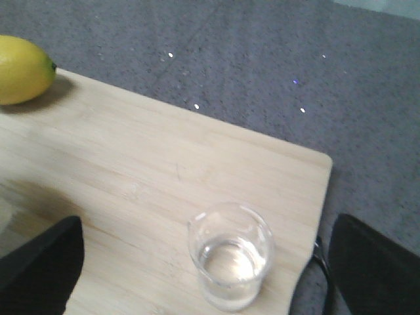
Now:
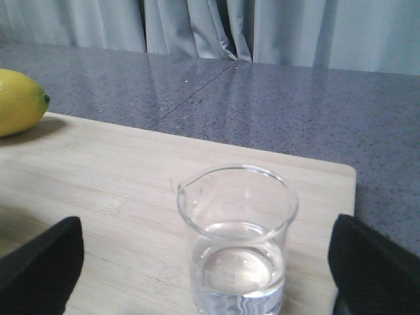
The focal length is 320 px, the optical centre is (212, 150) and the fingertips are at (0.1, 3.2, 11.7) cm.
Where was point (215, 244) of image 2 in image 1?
[213, 241]
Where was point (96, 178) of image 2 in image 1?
[113, 159]
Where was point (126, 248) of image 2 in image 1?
[146, 234]
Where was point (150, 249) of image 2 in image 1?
[164, 236]
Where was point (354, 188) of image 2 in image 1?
[327, 182]
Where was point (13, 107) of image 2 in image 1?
[25, 82]
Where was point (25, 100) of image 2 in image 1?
[35, 73]
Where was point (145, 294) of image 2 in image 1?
[163, 276]
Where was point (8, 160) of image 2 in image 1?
[31, 132]
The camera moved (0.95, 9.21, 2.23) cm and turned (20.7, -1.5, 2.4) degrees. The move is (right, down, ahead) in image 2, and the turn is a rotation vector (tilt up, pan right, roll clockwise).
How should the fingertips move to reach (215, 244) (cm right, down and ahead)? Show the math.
Match in image 1: (213, 241)
Lens distortion: small
Corrected for the turn = (213, 241) rotated by (-20.7, 1.5, -2.4) degrees = (230, 387)
Shift in y = 387 - 244 = 143 px
Pixels from centre = 387 - 150 = 237 px
Depth = (focal length * move down - pixels from centre * move ahead) / shift = (320 * 9.21 - 237 * 2.23) / 143 = (2947.2 - 528.51) / 143 = 2418.69 / 143 = 16.9 cm
Right of the camera = (x - centre x) * depth / focal length = (215 - 212) * 16.9 / 320 = 0.2 cm
Down from the camera = (y - centre y) * depth / focal length = (244 - 150) * 16.9 / 320 = 5.0 cm
From the fingertips = (right, down, depth) - fingertips = (0.2, 5.0, 16.9) - (0.1, 3.2, 11.7) = (0.1, 1.8, 5.2) cm
If I closed now, would that point be between the fingertips? no
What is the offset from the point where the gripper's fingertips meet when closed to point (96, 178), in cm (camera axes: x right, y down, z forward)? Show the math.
Match in image 1: (113, 159)
Lens distortion: small
Corrected for the turn = (113, 159) rotated by (-20.7, 1.5, -2.4) degrees = (117, 285)
Shift in y = 285 - 178 = 107 px
Pixels from centre = 285 - 150 = 135 px
Depth = (focal length * move down - pixels from centre * move ahead) / shift = (320 * 9.21 - 135 * 2.23) / 107 = (2947.2 - 301.05) / 107 = 2646.15 / 107 = 24.7 cm
Right of the camera = (x - centre x) * depth / focal length = (96 - 212) * 24.7 / 320 = -9.0 cm
Down from the camera = (y - centre y) * depth / focal length = (178 - 150) * 24.7 / 320 = 2.2 cm
From the fingertips = (right, down, depth) - fingertips = (-9.0, 2.2, 24.7) - (0.1, 3.2, 11.7) = (-9.1, -1.0, 13.0) cm
If I closed now, would that point be between the fingertips? no
